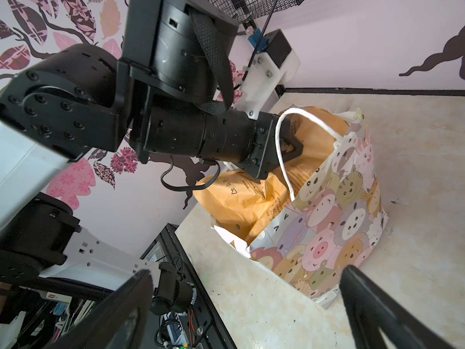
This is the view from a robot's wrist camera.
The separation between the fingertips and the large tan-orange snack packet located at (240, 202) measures 17 cm.
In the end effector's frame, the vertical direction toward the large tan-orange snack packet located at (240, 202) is down.
